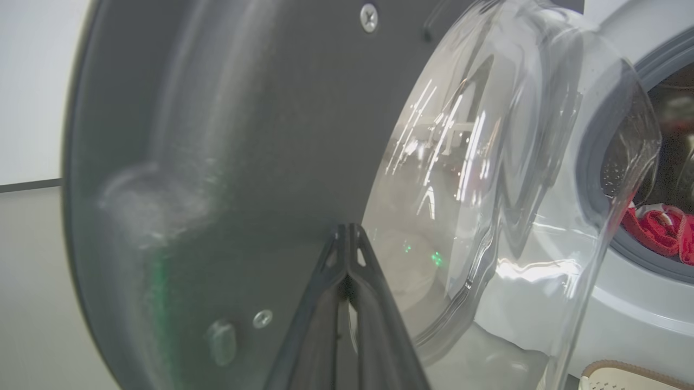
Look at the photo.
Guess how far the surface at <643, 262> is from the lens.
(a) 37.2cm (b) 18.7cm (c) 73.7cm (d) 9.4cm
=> a
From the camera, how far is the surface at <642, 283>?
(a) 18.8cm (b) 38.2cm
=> b
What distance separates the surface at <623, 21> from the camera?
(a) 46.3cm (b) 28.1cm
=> b
